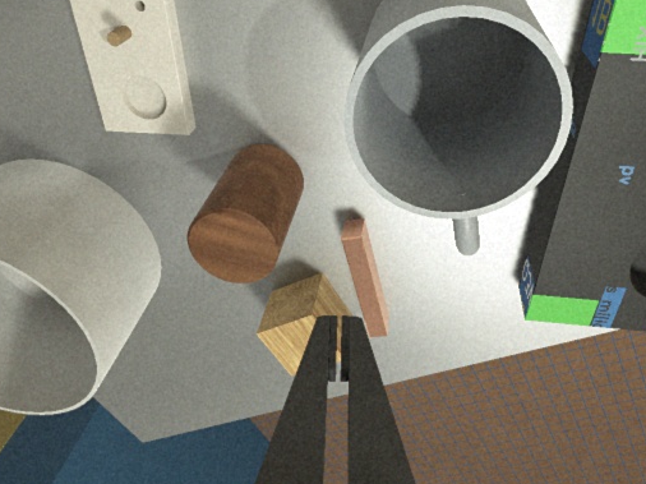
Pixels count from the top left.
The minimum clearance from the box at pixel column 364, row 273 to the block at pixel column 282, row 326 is 0.012 m.
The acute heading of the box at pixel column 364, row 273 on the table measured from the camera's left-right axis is 75 deg.
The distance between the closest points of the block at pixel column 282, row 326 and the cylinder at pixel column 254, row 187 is 0.047 m.
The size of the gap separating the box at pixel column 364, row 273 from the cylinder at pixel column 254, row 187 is 0.028 m.
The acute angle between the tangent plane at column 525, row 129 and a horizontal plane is 90 deg.
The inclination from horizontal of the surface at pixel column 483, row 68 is 0 deg.
